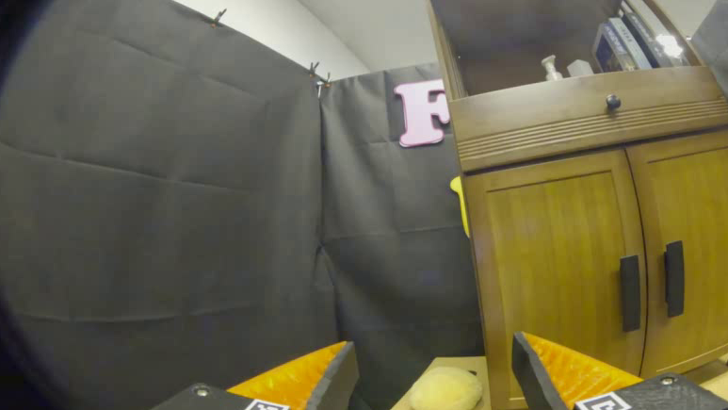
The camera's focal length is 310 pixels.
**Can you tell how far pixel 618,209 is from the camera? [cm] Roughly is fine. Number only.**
30

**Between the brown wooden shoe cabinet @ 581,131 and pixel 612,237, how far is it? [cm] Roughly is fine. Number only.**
18

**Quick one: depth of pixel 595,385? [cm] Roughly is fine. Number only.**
7

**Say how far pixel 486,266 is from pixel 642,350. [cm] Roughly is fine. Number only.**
30

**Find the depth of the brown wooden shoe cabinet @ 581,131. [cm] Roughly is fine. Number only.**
34

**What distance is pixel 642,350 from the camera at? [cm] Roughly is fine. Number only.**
25

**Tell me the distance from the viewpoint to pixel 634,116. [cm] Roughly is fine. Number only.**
29

